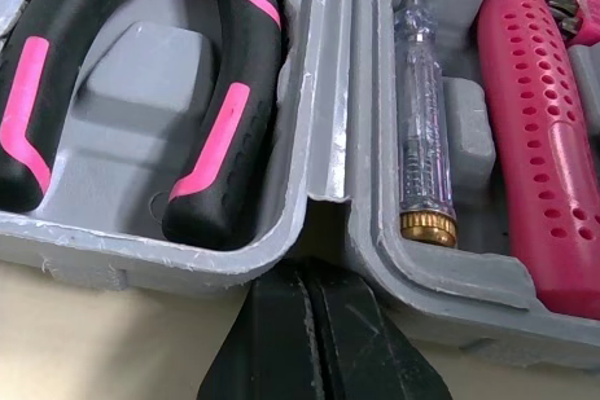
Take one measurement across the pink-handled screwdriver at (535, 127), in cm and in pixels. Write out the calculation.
Physical size ~ 1.8 cm
Endpoints: (496, 139), (582, 113)
Size in the image = sqrt((582 - 496)**2 + (139 - 113)**2) = 90 px
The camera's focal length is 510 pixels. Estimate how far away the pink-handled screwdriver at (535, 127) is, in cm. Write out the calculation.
Depth = focal length * physical size / size in the image = 510 * 1.8 / 90 = 10.2 cm
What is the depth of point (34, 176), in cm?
8.5
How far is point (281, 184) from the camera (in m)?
0.08
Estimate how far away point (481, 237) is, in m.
0.11
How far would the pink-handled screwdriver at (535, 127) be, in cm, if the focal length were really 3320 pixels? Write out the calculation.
Depth = focal length * physical size / size in the image = 3320 * 1.8 / 90 = 66.4 cm
